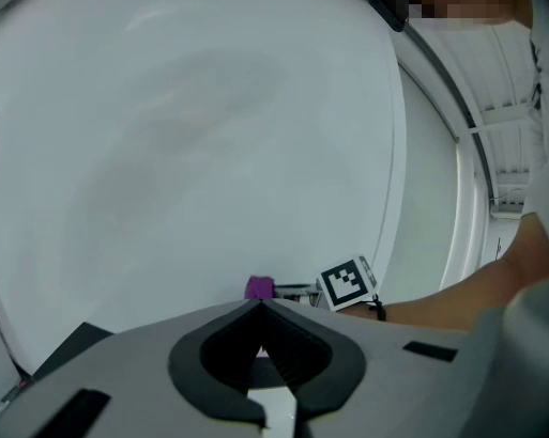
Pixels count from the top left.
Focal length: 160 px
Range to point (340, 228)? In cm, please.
42.8 centimetres
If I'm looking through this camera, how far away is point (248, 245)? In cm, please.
34.9 centimetres
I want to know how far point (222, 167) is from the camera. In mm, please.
322 millimetres
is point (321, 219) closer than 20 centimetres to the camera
No
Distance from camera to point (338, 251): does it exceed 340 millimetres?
Yes
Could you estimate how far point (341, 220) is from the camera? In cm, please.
42.8 centimetres
